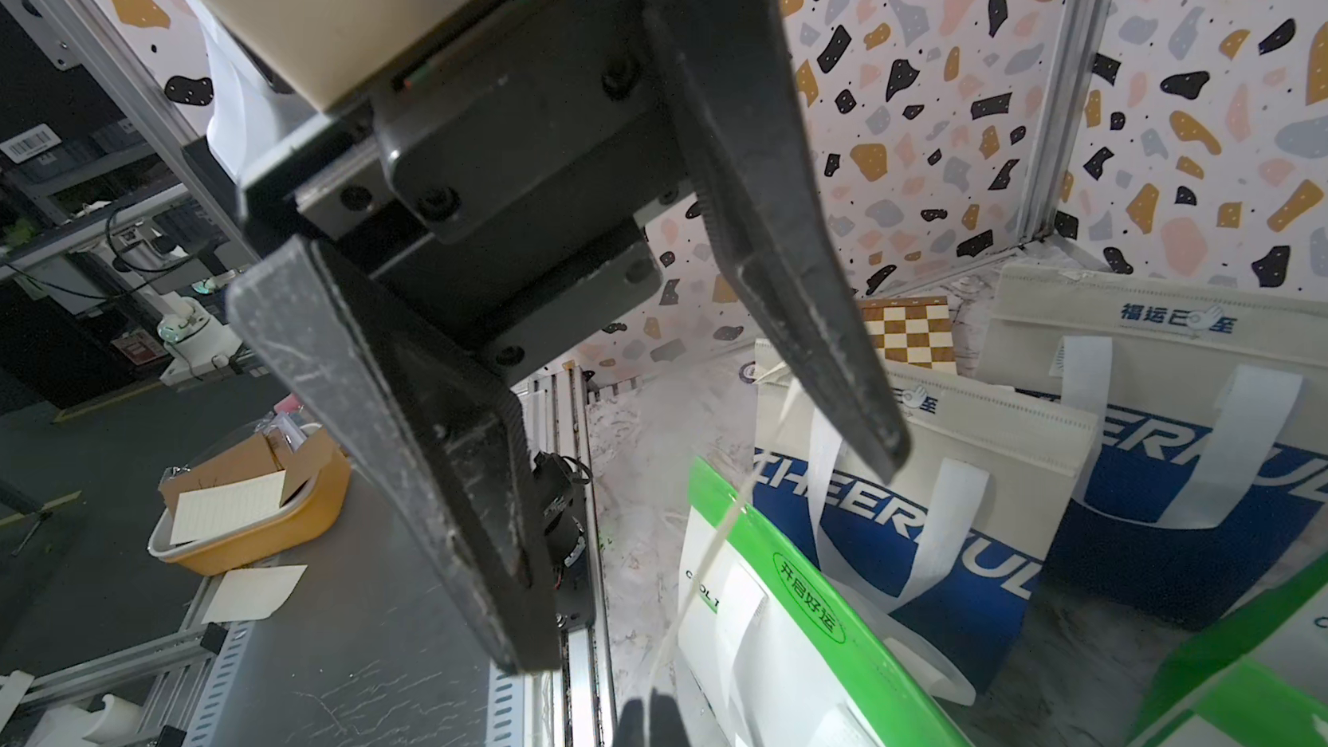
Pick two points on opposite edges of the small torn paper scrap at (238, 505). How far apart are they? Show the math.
Physical size ≈ 14.1 cm
Edge pixels: (174, 520), (281, 496)
Size in pixels = sqrt((281 - 174)^2 + (520 - 496)^2) = 110 px
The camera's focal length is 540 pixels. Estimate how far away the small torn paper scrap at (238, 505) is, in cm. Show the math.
Distance = focal length * physical size / size in pixels = 540 * 14.1 / 110 = 69.2 cm
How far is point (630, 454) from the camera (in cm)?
70.9
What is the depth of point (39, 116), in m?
0.61
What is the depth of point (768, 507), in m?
0.44
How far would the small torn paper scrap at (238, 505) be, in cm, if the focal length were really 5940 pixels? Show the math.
Distance = focal length * physical size / size in pixels = 5940 * 14.1 / 110 = 761.4 cm
